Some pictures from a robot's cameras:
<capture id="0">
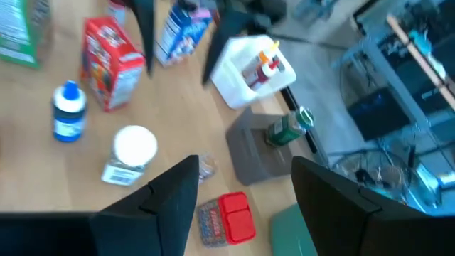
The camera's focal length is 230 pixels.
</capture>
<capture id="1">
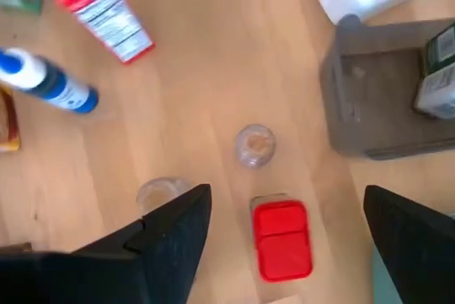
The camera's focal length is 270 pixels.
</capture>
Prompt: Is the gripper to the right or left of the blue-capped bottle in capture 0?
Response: Right.

